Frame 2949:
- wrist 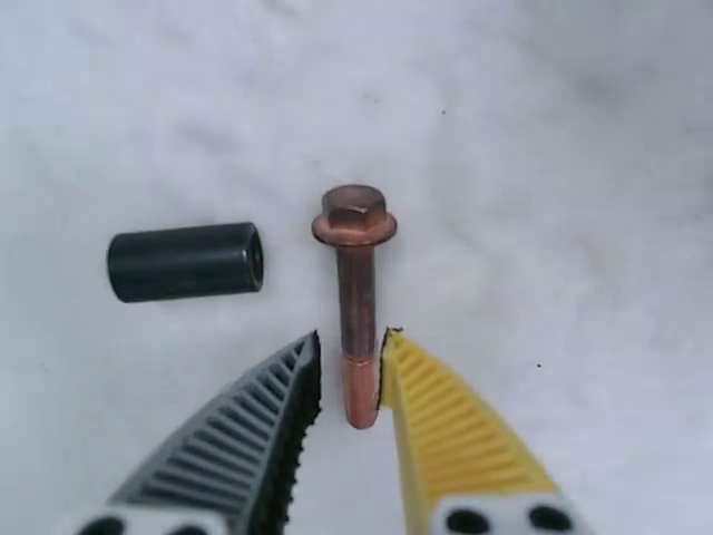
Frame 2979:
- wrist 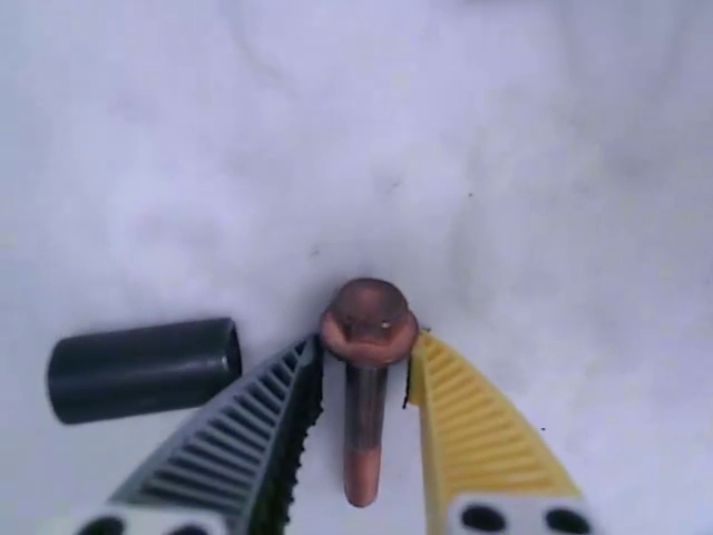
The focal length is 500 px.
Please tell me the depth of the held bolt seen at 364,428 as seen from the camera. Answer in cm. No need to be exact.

roughly 12 cm

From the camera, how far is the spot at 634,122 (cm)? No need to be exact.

roughly 11 cm

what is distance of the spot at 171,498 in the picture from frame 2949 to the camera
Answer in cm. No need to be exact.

roughly 8 cm

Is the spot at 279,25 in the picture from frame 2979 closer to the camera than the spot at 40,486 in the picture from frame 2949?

yes

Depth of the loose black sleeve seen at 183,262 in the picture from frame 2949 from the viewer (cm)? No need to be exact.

roughly 12 cm

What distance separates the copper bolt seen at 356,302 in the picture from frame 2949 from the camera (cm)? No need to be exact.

roughly 13 cm

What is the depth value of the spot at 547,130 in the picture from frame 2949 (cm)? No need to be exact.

roughly 12 cm

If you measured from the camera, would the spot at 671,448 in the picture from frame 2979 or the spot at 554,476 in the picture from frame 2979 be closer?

the spot at 554,476 in the picture from frame 2979

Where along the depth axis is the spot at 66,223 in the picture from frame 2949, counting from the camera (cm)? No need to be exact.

roughly 14 cm

